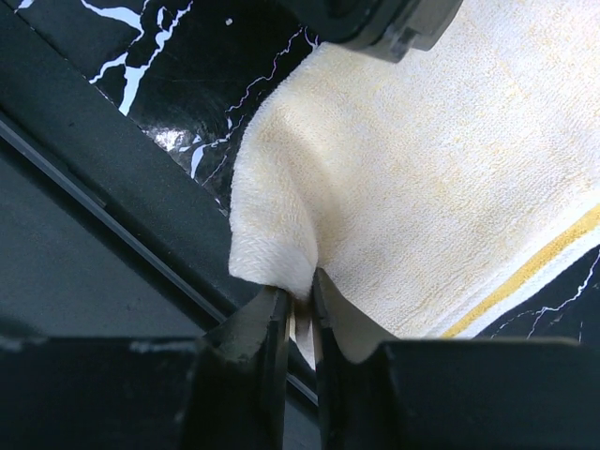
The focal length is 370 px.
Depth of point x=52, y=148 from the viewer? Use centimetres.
~14 centimetres.
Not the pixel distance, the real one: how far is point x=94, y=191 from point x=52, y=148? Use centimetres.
~2 centimetres.
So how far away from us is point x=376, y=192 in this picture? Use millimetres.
~141 millimetres.
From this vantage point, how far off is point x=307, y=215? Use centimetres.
~13 centimetres.
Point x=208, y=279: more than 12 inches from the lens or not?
No.
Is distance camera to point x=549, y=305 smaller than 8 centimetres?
No.
